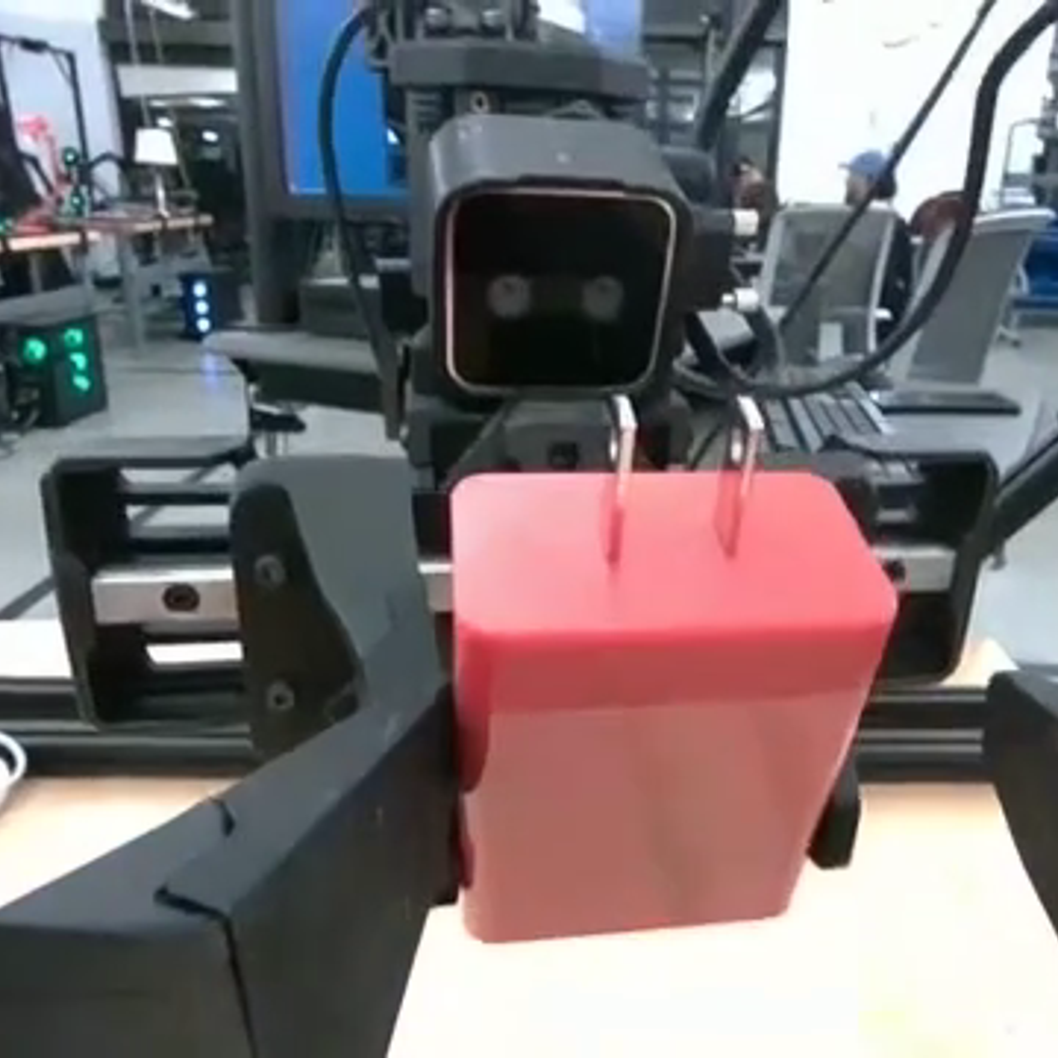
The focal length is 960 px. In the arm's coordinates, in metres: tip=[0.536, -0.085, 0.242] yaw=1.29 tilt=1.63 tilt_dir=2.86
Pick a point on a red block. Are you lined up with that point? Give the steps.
Red block: pixel (665, 656)
Spot straight below the gripper: (718, 705)
Offset right in the image ≈ -0.007 m
Offset up in the image ≈ -0.010 m (as if seen from straight overhead; perspective puts the point's pixel above the landing spot)
Image right, in the arm's axes = (cos(yaw), sin(yaw)) = (cos(1.29), sin(1.29)) = (0.277, 0.961)
Image up, in the arm's axes = (-sin(yaw), cos(yaw)) = (-0.961, 0.277)
Move = offset right × image right + offset up × image up = -0.007 × (0.277, 0.961) + (-0.010) × (-0.961, 0.277) = (0.008, -0.009) m
New position = tip + move = (0.536, -0.085) + (0.008, -0.009) = (0.544, -0.094) m
Length of the move = √(0.008² + (-0.009)²) = 0.012 m
Lined up (within 0.02 m)? 0.012 < 0.02, so yes
